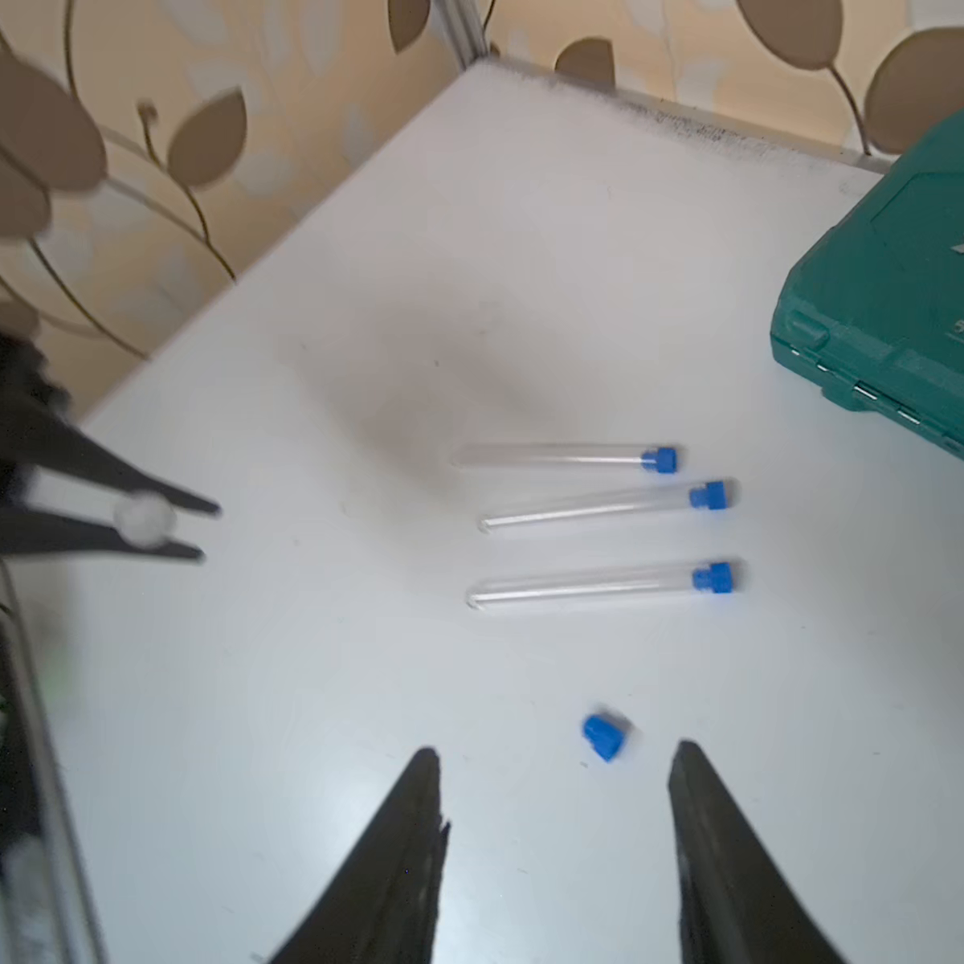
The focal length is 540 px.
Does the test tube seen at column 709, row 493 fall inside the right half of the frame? yes
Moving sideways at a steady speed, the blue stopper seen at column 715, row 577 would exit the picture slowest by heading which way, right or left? left
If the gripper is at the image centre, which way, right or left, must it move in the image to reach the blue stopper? right
